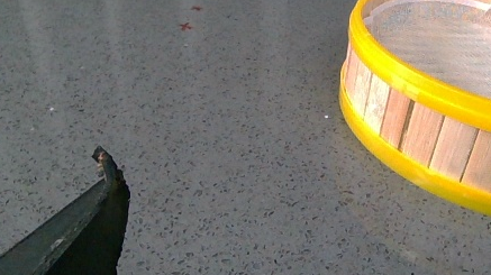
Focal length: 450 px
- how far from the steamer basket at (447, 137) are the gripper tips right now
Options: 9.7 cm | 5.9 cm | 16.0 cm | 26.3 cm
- 16.0 cm
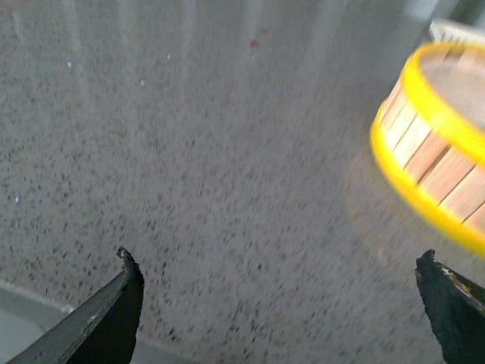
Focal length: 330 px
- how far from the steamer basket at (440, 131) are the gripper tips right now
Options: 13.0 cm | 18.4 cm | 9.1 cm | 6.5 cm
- 18.4 cm
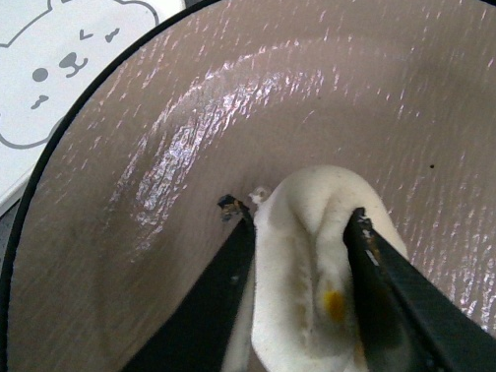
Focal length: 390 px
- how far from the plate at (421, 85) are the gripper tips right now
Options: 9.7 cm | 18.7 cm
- 9.7 cm
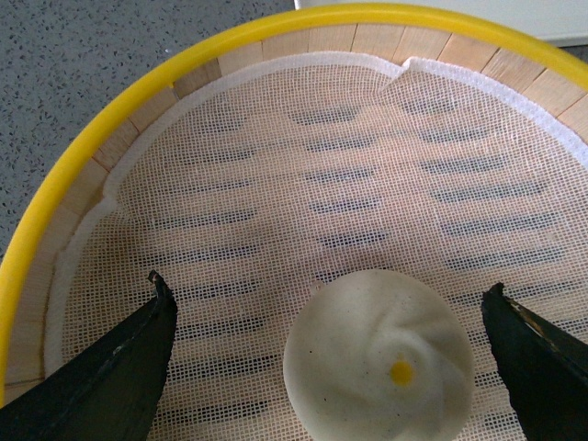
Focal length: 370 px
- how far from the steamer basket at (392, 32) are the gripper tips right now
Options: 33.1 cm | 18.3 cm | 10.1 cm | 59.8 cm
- 10.1 cm
